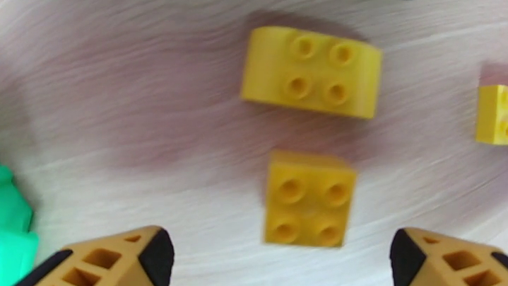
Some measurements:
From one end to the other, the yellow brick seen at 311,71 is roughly 2.4 in.
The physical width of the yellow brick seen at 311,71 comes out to 1.2 in.
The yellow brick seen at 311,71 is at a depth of 4.8 in.
